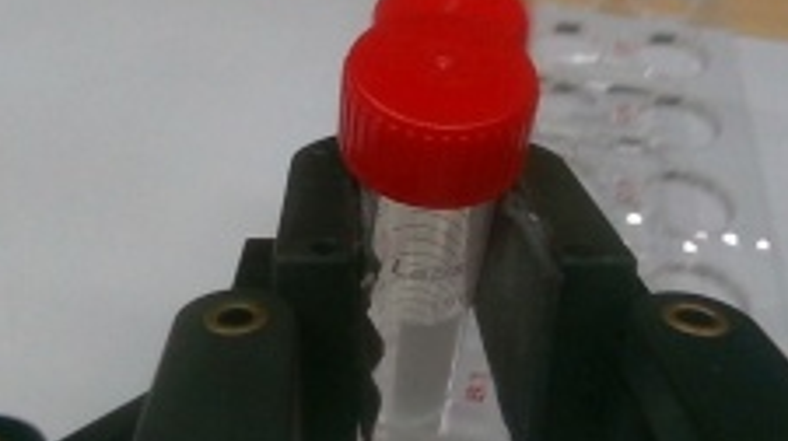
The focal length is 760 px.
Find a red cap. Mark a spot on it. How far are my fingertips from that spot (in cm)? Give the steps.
Where the fingertips would meet: pixel (405, 204), depth ~ 11.2 cm
Red cap: pixel (436, 89), depth ~ 7.2 cm
Forward = object depth - fingertip depth = 7.2 - 11.2 = -4.0 cm
Right of the fingertips ~ 0.0 cm
Down from the fingertips ~ -1.3 cm
Total distance = sqrt(forward**2 + right**2 + down**2) = sqrt((-4.0)**2 + 0.0**2 + (-1.3)**2) = 4.2 cm
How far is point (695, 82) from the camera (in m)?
0.175
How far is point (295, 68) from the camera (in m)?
0.295
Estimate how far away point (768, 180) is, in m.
0.245
